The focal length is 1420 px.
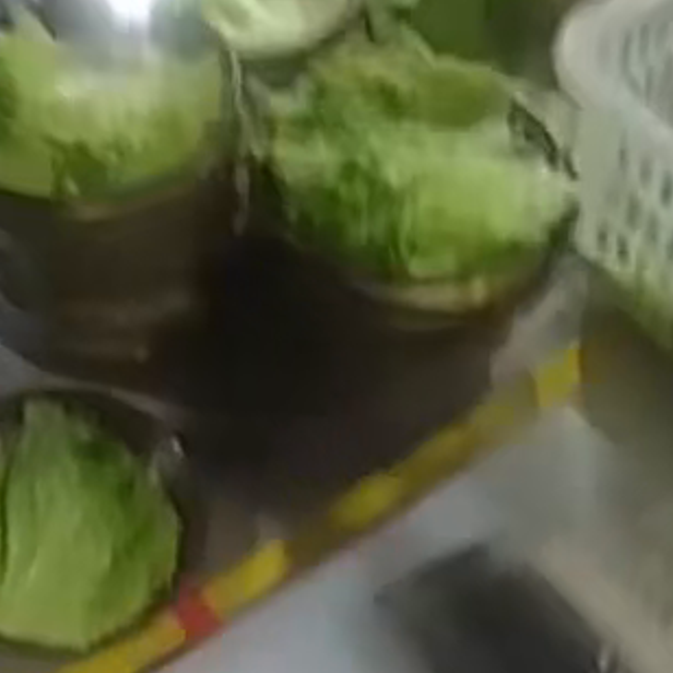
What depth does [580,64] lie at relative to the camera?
2.269 ft

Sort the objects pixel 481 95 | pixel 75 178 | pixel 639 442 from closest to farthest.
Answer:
pixel 75 178
pixel 481 95
pixel 639 442

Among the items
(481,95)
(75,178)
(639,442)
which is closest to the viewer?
(75,178)

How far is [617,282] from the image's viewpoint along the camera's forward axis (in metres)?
0.770

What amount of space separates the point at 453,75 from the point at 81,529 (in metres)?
0.281

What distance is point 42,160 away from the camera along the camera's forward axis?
613 millimetres

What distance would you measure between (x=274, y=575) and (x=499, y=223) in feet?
0.646

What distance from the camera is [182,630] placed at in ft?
2.085

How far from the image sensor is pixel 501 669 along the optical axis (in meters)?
0.651

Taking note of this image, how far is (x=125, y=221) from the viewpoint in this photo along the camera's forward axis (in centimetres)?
64.7

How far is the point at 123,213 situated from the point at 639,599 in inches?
14.66

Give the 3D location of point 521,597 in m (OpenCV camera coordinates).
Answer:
(0.087, 0.124, 0.681)

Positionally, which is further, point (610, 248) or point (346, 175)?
point (610, 248)

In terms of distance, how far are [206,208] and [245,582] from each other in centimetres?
17.9

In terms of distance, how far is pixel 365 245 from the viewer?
0.637 meters

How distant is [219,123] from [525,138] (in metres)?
0.148

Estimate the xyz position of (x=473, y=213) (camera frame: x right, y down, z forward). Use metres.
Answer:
(0.059, -0.054, 0.637)

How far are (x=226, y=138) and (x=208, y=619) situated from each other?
0.220m

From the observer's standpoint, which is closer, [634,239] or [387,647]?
[387,647]

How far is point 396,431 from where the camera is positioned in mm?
837

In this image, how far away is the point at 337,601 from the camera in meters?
0.647

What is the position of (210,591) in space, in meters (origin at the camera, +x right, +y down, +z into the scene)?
(-0.059, 0.121, 0.669)
